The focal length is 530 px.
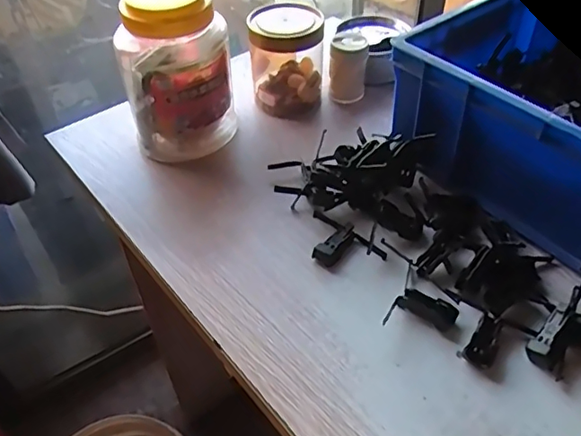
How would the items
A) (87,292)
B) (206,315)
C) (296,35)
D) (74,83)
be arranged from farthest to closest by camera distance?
(87,292)
(74,83)
(296,35)
(206,315)

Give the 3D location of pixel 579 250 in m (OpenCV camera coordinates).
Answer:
(0.245, 0.028, 0.451)

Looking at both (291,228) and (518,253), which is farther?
(291,228)

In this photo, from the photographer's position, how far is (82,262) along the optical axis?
47.33 inches

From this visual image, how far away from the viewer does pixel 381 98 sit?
0.671 metres

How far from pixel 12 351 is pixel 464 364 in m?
1.005

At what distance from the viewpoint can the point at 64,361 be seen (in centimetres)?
114.6

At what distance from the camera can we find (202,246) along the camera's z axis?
50.5 cm

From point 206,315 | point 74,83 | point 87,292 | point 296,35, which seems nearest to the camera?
point 206,315

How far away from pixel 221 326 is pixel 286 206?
0.149 m

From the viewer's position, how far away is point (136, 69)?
1.701ft

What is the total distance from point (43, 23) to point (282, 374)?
34.77 inches

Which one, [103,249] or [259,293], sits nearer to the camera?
[259,293]

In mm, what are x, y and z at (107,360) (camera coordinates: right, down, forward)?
(-410, 319, 1185)

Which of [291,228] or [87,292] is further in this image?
[87,292]

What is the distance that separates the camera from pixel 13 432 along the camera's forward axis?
1.093 meters

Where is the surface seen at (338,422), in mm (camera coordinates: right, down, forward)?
(34, 146, 378)

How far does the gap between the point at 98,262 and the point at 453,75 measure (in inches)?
38.98

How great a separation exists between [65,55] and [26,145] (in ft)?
1.097

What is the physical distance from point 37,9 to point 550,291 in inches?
37.06

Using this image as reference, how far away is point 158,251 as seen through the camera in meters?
0.495

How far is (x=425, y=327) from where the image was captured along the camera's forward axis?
16.92 inches

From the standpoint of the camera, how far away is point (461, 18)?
1.773 ft
